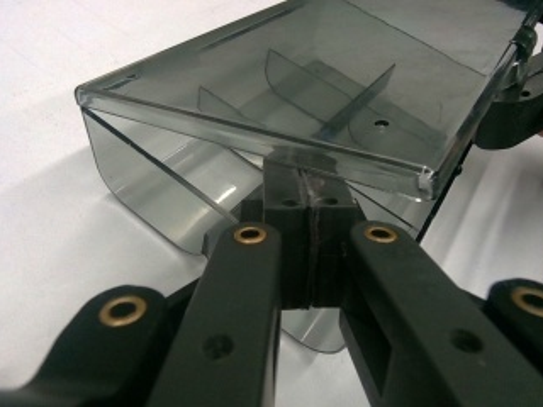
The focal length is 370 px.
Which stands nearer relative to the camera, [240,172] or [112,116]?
[112,116]

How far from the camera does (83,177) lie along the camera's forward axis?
16.4cm

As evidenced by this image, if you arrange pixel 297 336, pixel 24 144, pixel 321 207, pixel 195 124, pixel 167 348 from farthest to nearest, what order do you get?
pixel 24 144 > pixel 297 336 > pixel 195 124 > pixel 321 207 > pixel 167 348

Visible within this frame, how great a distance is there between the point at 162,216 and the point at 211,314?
0.109 meters

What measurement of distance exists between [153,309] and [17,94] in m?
0.181

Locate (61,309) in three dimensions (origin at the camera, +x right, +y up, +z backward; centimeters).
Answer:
(-7.4, -3.7, -12.9)

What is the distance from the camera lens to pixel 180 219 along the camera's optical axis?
6.28 inches

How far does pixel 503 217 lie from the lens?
0.683 feet

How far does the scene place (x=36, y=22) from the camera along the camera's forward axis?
0.225 meters

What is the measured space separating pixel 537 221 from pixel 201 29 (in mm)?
251

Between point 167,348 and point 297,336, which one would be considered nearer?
point 167,348

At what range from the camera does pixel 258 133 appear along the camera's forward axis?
0.106 m

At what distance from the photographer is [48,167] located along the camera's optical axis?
0.163 meters

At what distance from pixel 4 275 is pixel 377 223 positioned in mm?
131

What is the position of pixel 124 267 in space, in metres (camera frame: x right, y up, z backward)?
(-0.057, -0.025, -0.143)

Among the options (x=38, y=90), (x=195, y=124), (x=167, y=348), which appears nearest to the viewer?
(x=167, y=348)

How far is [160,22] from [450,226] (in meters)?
0.229

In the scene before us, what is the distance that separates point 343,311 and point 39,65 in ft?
0.698

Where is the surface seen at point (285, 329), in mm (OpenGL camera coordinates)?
(6, -48, -140)

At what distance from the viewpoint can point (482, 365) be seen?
0.047 meters

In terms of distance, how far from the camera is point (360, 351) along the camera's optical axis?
0.245 ft

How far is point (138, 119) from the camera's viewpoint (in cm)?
12.2

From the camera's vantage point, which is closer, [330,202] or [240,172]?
[330,202]
